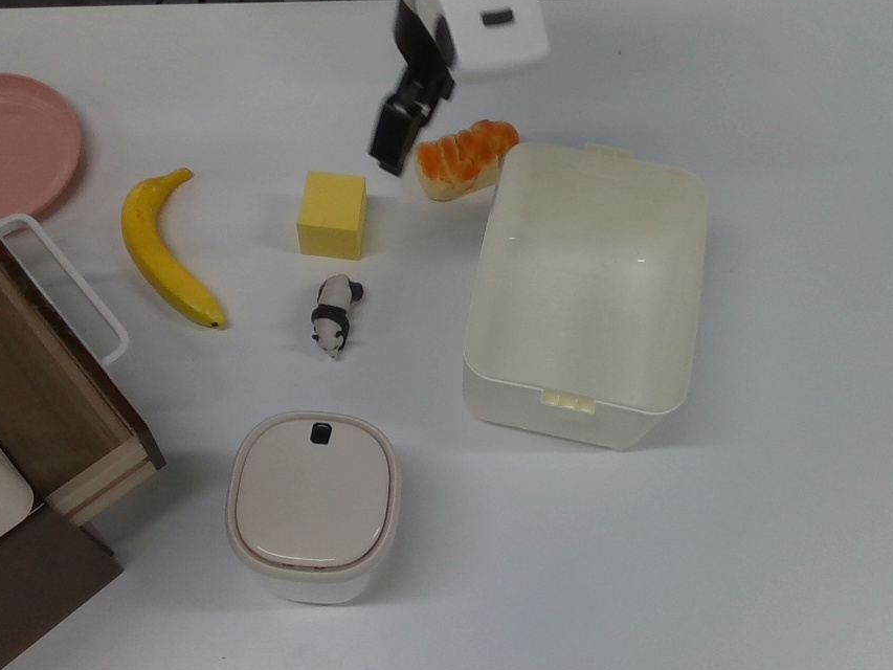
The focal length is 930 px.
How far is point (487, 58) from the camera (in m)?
0.583
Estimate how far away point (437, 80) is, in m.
0.691
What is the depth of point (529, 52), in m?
0.591
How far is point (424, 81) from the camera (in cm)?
67.8
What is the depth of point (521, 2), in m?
0.591
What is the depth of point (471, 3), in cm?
58.3
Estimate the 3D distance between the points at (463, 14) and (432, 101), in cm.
12.7
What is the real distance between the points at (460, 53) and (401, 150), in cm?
13.0
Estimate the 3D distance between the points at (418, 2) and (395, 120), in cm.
9.6
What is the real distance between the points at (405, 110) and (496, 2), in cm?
10.5
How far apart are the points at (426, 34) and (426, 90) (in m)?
0.052
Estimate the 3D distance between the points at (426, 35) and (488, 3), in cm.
6.6
